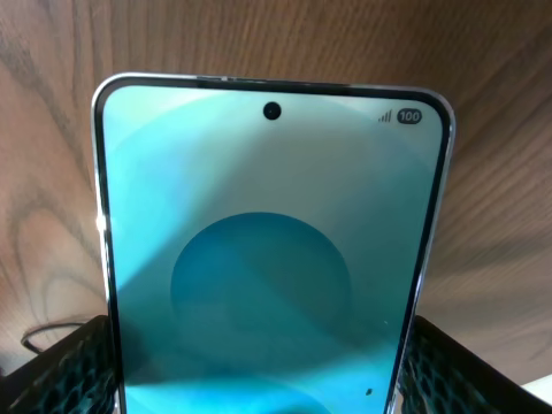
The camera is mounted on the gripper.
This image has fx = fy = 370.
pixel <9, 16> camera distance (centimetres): 14.4
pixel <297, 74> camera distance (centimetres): 16.7
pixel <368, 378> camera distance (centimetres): 9.2
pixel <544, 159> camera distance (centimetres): 20.9
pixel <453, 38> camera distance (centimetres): 15.7
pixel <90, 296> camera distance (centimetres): 32.9
